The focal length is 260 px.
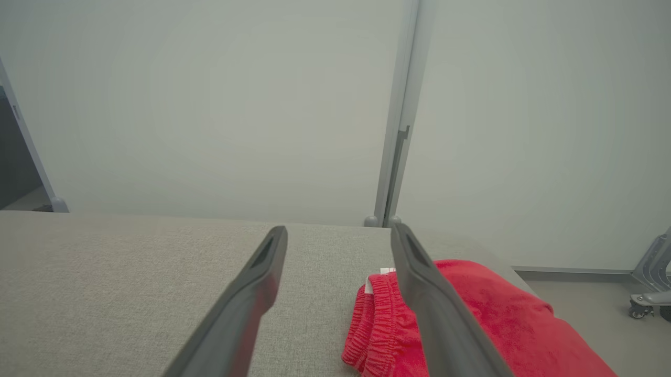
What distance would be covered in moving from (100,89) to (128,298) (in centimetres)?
55.5

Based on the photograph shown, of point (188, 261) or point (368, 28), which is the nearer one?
point (188, 261)

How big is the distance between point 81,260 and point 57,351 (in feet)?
0.505

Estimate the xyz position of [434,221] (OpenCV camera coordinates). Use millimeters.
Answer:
(294, 99, 751)

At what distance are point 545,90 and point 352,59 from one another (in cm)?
48.1

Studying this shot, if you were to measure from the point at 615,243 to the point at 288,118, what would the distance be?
3.708 feet

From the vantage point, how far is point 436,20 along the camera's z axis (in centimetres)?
55.3

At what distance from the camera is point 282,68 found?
58.2cm

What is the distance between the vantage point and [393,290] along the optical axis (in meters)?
0.226

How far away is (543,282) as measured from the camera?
0.891 meters

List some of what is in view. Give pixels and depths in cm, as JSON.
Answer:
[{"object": "crumpled red fabric garment", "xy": [497, 319], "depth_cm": 19.5}]

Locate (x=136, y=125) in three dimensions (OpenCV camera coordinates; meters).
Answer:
(-0.477, -0.150, 0.610)

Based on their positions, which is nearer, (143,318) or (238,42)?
(143,318)

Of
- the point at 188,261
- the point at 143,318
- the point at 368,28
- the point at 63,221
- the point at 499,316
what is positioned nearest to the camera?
the point at 499,316

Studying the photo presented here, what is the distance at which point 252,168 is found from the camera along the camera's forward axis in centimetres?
66.6

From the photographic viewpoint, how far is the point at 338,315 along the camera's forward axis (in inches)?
10.62

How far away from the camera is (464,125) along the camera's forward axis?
0.646 m

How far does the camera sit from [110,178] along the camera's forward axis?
658 millimetres
